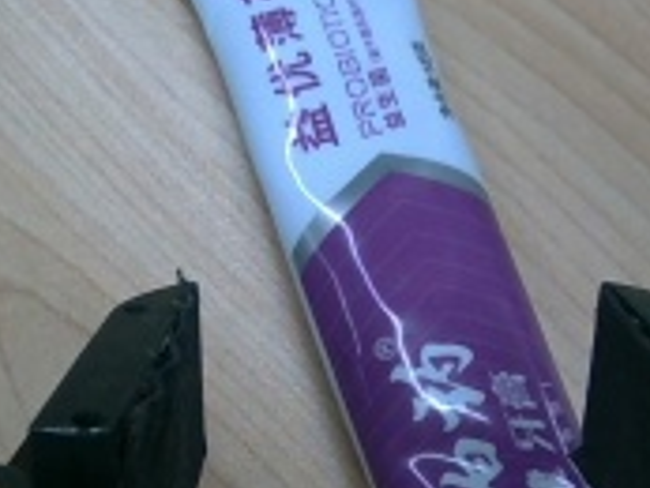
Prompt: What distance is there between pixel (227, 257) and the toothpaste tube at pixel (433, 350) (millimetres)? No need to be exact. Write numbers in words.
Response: forty-five millimetres

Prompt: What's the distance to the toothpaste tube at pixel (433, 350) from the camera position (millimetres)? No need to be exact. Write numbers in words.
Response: one hundred twenty-two millimetres

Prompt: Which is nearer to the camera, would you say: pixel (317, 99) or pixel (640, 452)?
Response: pixel (640, 452)

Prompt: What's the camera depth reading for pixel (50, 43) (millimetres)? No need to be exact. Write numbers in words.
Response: one hundred sixty-two millimetres

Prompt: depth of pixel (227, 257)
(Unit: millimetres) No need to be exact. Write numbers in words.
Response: one hundred forty-eight millimetres

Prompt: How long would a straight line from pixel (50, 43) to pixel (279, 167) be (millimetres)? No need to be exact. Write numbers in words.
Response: fifty-eight millimetres

